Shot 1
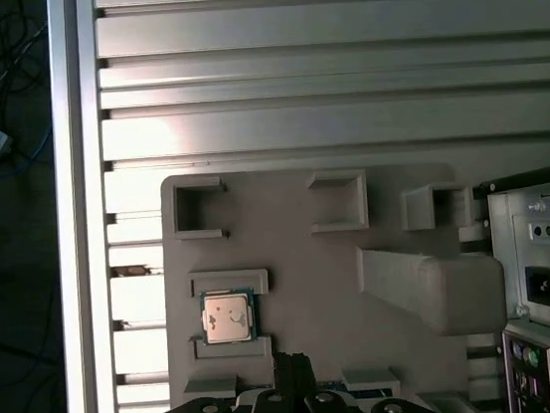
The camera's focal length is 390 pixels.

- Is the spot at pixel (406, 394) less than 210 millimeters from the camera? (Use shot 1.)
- no
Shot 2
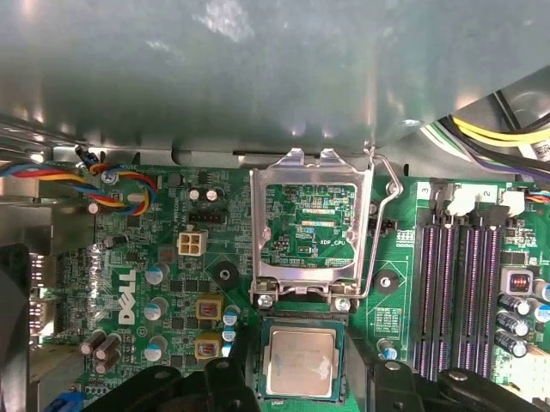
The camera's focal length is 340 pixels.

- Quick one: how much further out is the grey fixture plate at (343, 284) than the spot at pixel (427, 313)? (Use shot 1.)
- 132 millimeters
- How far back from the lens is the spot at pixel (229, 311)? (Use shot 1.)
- 270 millimeters
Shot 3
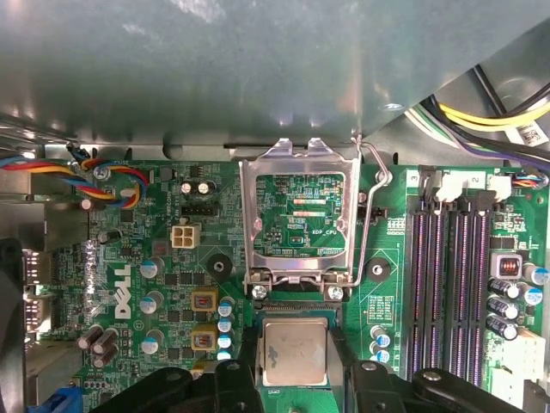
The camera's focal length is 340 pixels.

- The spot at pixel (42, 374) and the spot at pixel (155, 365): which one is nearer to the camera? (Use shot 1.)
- the spot at pixel (155, 365)
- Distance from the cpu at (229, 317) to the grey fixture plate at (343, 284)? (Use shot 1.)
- 86 millimeters
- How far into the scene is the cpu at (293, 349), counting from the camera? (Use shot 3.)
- 155 millimeters
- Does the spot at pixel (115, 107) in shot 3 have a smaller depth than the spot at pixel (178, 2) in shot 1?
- yes
